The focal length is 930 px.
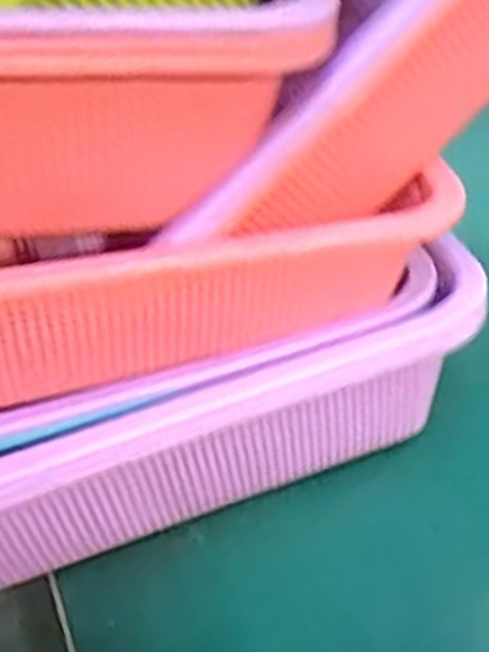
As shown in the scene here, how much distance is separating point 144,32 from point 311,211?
0.358 feet

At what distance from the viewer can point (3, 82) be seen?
0.935ft

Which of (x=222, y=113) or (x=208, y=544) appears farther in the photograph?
(x=208, y=544)

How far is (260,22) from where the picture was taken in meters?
0.295

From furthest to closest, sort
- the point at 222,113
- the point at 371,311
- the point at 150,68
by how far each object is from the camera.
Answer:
the point at 371,311
the point at 222,113
the point at 150,68

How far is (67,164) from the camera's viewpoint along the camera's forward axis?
0.325 m

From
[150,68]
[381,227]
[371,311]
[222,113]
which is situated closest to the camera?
[150,68]

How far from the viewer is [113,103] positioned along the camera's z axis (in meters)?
0.302

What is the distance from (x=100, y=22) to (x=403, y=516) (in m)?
0.250

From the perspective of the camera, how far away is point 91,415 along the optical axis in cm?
37.2

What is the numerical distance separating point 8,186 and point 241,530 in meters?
0.190

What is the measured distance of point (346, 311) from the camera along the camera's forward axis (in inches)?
15.70

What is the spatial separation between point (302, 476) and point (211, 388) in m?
0.092

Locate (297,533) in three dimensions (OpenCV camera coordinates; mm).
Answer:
(25, 95, 422)

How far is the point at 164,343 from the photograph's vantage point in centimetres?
38.6

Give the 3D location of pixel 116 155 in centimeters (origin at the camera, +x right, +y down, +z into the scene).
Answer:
(-4.3, -5.7, 32.5)

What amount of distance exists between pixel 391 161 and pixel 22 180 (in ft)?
0.468

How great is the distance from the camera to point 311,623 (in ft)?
1.257

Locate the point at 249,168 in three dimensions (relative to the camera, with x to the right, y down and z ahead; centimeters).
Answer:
(0.2, -5.6, 33.6)

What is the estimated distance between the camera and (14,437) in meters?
0.370

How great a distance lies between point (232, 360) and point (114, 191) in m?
0.087

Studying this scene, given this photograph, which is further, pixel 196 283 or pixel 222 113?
pixel 196 283

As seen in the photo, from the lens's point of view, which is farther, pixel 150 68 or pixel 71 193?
pixel 71 193
